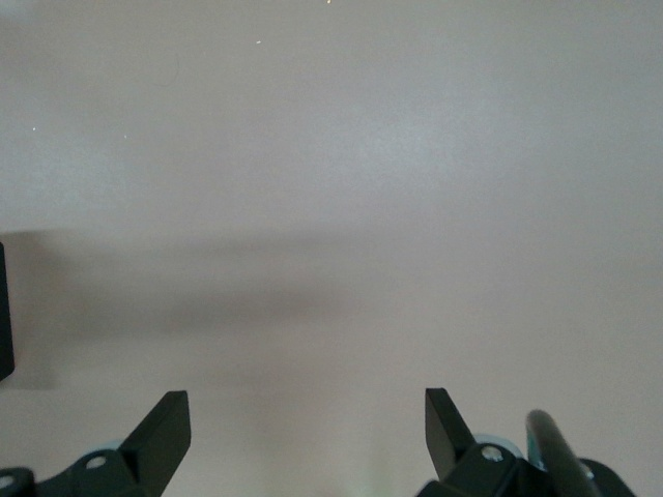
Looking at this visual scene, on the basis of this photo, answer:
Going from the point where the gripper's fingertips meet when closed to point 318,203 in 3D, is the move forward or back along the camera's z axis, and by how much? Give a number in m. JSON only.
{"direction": "forward", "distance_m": 0.442}

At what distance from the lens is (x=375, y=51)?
0.572 meters

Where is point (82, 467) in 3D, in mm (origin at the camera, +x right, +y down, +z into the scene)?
(-65, 56, 103)

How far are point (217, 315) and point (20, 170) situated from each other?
1.225ft

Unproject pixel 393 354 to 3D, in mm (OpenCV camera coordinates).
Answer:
(94, 166, 637)

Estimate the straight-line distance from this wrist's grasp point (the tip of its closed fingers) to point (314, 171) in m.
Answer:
0.471

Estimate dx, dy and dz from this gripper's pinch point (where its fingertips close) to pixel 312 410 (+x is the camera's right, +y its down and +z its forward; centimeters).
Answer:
(-2.5, 20.3, 49.1)

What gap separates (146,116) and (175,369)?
398 millimetres

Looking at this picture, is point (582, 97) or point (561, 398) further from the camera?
point (561, 398)

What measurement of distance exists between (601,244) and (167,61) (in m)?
0.703

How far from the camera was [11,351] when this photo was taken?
64.3 centimetres

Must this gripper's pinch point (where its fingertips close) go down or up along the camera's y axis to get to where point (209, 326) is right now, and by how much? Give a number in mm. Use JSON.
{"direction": "down", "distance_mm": 62}

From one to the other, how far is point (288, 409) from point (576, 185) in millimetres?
567

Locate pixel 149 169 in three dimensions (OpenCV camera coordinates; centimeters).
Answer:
(-28.0, -12.3, 60.5)

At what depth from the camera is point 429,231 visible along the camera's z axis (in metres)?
0.608

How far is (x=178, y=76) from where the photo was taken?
0.585 meters

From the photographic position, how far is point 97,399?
662 mm

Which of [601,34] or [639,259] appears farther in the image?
[639,259]

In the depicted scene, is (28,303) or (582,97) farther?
(28,303)

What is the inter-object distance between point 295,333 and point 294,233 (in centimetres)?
16.0

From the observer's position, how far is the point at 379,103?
583 millimetres

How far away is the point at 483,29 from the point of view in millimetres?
563

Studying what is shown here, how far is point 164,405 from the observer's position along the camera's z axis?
136mm

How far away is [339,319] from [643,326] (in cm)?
47.6

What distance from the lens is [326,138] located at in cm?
59.2
